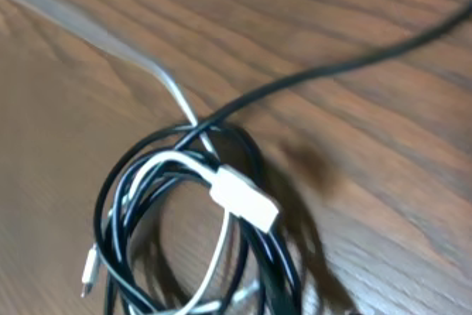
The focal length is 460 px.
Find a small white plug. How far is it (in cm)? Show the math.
Position in the image: (236, 194)
Edge pixels: (214, 178), (275, 219)
Apparent span = sqrt((275 - 214)^2 + (219 - 178)^2) = 73 px
Real span: about 2.9 cm
Depth = focal length * real span / apparent span = 460 * 2.9 / 73 = 18.3 cm
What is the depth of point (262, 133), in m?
0.209
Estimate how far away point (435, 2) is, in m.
0.166
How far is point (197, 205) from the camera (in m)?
0.230
